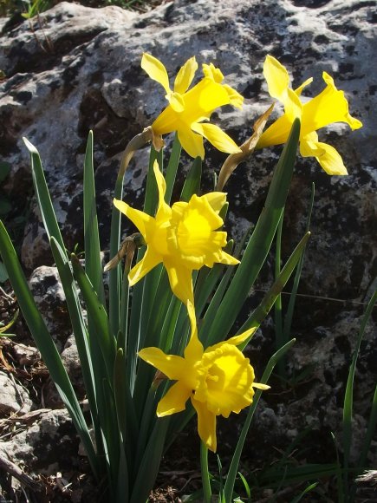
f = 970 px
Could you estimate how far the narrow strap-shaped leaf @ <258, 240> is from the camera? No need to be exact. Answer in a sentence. The narrow strap-shaped leaf @ <258, 240> is at a depth of 21 inches.
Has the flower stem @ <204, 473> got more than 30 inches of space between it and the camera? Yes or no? no
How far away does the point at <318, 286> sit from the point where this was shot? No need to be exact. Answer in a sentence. Measured from the camera, the point at <318, 286> is 28 inches away.
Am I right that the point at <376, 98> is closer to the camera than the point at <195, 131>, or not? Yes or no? no
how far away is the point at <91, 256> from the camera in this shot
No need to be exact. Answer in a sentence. The distance between the lens and the point at <91, 256> is 23 inches.
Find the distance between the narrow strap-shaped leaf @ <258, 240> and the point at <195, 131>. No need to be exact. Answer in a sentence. In the real scene, the narrow strap-shaped leaf @ <258, 240> and the point at <195, 131> are separated by 3 inches, point to point.
